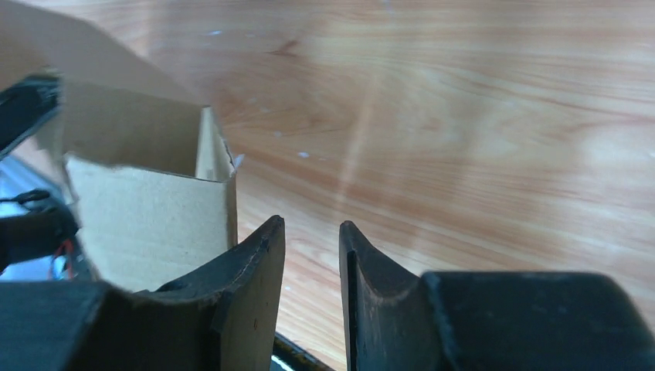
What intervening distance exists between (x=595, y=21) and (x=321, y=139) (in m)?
0.141

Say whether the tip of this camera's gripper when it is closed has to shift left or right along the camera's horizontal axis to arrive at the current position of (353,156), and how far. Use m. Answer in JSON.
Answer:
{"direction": "right", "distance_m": 0.024}

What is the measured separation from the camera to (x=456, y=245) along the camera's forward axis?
0.562 feet

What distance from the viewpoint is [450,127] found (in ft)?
0.549

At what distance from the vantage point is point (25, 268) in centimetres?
46.3

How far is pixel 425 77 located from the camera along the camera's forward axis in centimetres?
17.2

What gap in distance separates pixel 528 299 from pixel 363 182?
166 mm

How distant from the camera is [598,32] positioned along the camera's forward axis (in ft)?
0.434

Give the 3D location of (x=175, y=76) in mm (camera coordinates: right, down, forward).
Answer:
(-130, -94, 290)

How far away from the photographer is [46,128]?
0.237 metres

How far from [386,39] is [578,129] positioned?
102 millimetres

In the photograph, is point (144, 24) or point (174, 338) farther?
point (144, 24)

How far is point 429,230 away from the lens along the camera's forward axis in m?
0.179

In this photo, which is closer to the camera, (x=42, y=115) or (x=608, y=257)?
(x=608, y=257)

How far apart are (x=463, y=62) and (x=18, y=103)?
27.8 cm

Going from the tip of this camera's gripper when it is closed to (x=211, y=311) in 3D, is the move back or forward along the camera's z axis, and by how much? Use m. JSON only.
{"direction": "back", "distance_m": 0.091}

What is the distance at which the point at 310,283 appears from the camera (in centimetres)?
22.8

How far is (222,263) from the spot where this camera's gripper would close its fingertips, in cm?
6.2

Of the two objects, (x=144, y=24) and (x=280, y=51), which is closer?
(x=280, y=51)

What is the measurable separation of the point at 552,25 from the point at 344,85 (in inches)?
4.10

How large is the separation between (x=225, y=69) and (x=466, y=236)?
0.206 metres

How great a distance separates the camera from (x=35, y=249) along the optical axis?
16.47 inches

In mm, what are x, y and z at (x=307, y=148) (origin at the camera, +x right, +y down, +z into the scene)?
(-11, -23, 219)

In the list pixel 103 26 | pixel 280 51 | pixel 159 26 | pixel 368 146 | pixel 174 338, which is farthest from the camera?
pixel 103 26

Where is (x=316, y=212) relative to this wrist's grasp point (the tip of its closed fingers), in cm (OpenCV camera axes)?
(0.1, 0.1, 7.0)

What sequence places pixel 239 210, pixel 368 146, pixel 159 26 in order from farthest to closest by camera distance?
pixel 159 26
pixel 239 210
pixel 368 146

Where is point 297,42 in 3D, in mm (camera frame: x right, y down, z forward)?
(-17, -91, 214)
